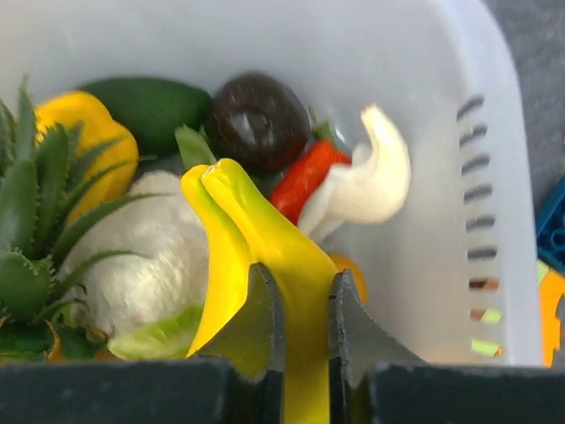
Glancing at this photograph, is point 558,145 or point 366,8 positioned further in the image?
point 558,145

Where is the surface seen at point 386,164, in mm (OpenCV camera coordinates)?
(52, -24, 218)

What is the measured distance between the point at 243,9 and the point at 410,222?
138 millimetres

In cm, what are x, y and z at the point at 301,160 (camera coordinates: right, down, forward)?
(1.2, -3.2, 27.9)

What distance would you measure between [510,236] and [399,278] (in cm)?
8.0

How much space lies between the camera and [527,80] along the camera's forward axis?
0.32 m

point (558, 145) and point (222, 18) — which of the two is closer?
point (222, 18)

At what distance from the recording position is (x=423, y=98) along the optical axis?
20.6 centimetres

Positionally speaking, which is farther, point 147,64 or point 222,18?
point 147,64

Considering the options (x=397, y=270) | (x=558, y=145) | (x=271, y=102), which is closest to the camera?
(x=397, y=270)

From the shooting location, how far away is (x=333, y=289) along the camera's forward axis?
121mm

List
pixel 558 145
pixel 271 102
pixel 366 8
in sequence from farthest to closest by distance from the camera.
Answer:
pixel 558 145, pixel 271 102, pixel 366 8

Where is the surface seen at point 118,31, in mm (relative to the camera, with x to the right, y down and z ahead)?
(-87, -96, 247)

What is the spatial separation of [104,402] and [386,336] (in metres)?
0.06

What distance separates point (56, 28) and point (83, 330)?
155mm

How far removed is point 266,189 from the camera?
29.1cm

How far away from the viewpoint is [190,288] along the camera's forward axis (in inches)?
7.82

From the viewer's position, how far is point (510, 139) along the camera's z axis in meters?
0.16

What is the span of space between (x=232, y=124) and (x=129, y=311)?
12.1 cm

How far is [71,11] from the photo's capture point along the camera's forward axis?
0.23 metres

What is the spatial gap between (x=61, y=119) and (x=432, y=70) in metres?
0.17

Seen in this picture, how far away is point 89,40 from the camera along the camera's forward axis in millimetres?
251

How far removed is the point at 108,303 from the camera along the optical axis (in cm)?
19.8
